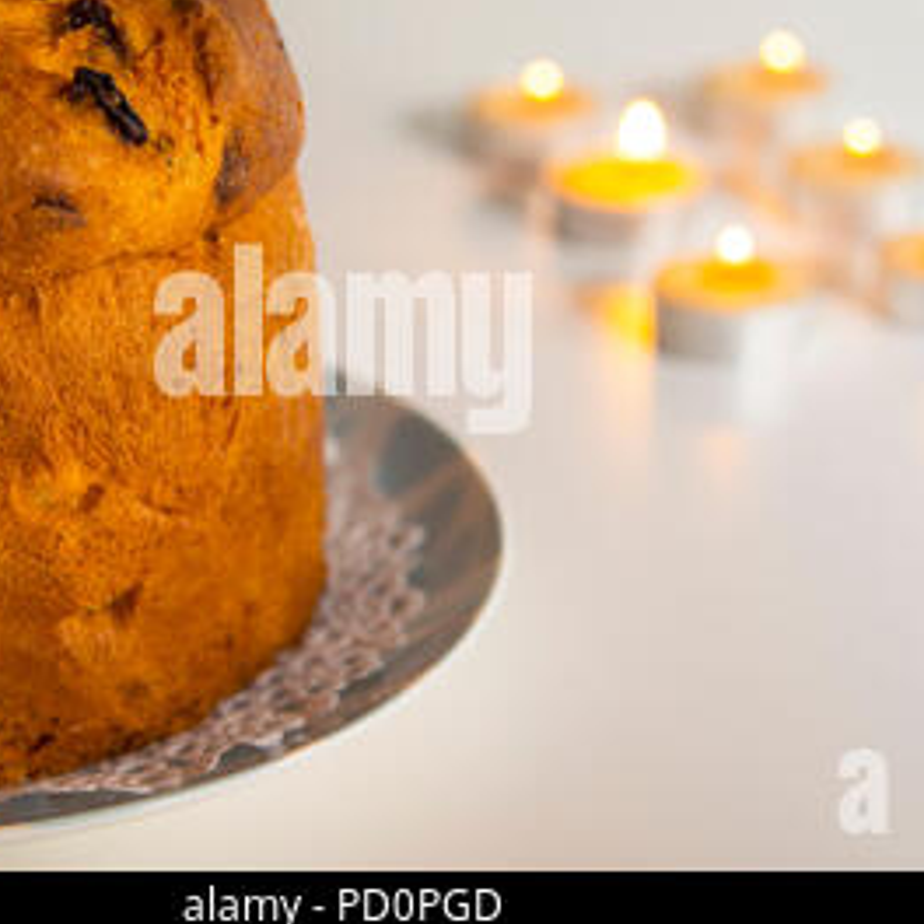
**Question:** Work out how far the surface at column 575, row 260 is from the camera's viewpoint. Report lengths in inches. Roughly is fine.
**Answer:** 33 in from the camera.

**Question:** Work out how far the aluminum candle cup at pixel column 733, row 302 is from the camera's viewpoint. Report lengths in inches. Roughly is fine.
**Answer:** 31 in from the camera.

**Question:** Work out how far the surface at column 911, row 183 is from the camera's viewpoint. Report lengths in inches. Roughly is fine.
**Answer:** 34 in from the camera.

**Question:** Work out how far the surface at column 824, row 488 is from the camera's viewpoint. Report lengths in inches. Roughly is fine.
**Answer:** 29 in from the camera.

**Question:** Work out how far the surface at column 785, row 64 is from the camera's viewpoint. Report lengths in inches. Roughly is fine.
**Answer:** 37 in from the camera.

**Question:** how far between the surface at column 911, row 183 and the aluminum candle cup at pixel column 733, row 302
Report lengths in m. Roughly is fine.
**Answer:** I'd say 0.10 m.

